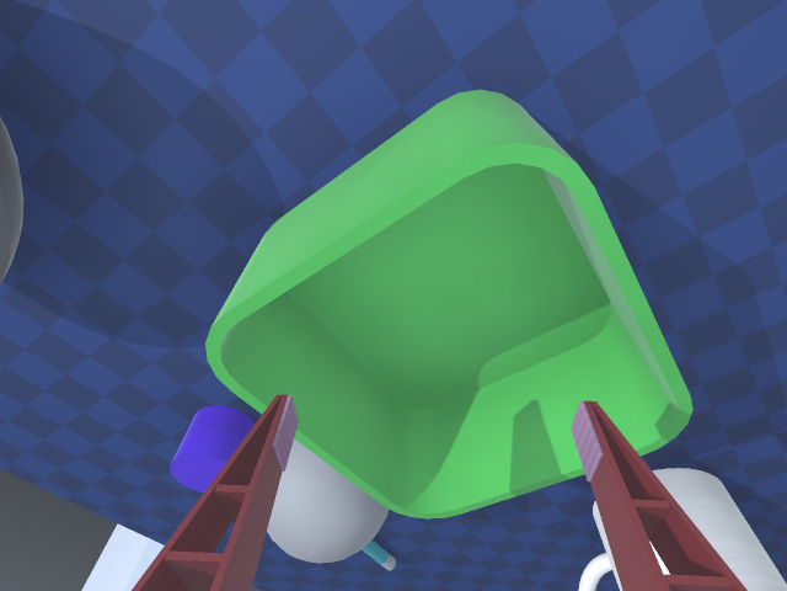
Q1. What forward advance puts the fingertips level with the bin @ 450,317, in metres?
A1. 0.073 metres.

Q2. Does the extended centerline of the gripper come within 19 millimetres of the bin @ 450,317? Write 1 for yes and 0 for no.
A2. 0

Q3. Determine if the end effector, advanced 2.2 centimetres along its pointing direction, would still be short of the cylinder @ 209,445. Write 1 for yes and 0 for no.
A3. 1

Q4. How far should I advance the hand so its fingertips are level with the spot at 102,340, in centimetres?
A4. 7.0 centimetres.

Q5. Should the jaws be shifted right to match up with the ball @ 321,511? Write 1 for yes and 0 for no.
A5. 0

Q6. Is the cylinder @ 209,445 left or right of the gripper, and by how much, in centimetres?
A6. 10.5 centimetres left.

